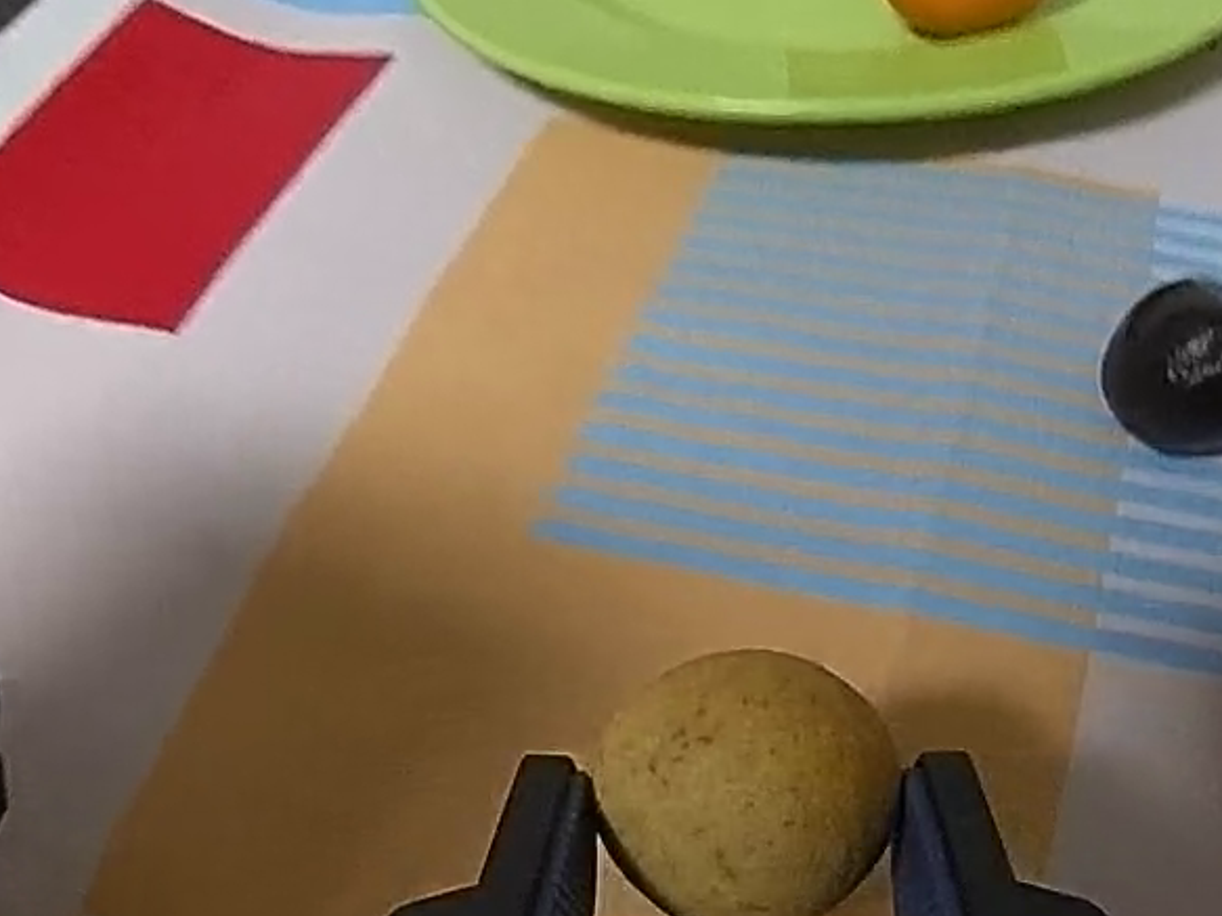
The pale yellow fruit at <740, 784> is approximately 2.5 cm in width.
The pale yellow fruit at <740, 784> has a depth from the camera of 10.3 cm.
